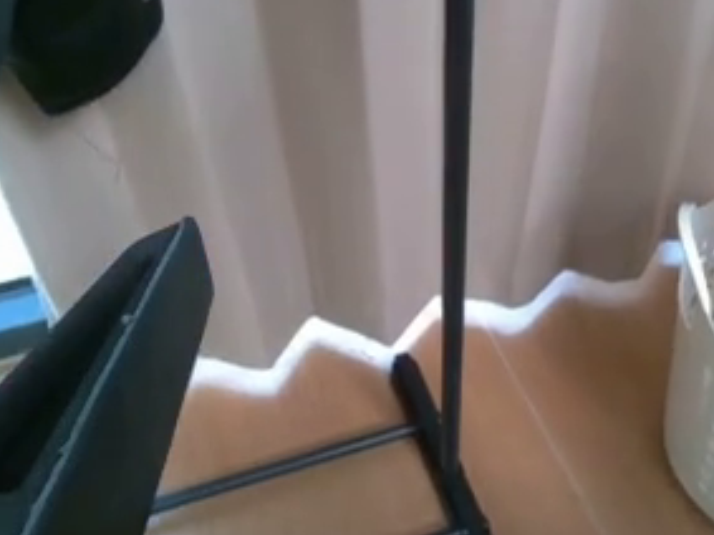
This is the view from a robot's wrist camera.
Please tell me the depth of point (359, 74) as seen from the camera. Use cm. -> 89.1 cm, roughly.
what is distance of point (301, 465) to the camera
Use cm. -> I'd estimate 110.8 cm.
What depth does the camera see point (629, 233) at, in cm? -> About 120.9 cm from the camera.
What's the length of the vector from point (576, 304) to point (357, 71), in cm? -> Straight line: 59.8 cm.
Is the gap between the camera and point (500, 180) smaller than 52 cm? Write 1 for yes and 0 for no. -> 0
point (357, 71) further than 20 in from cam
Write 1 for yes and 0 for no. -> 1
